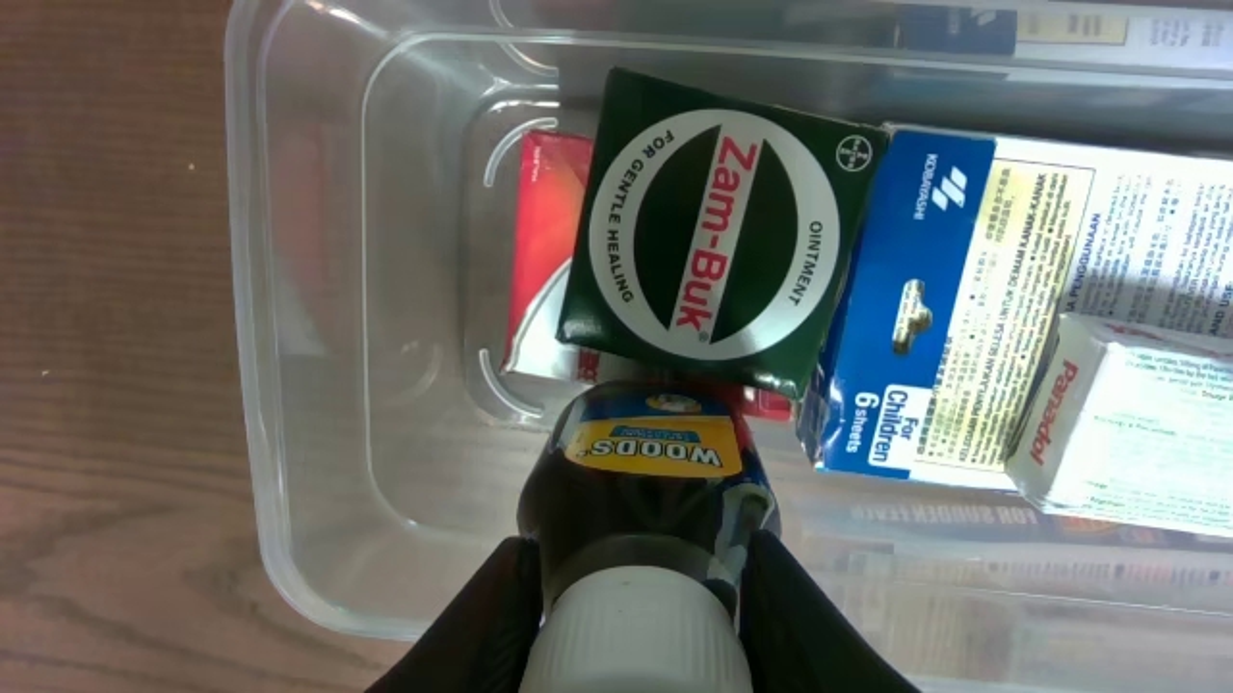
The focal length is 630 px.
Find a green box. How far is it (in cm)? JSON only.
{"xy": [729, 179], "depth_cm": 13.6}
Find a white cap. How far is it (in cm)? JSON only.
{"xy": [640, 634], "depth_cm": 7.5}
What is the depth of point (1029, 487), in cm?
17.3
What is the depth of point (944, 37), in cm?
18.3
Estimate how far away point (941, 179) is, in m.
0.166
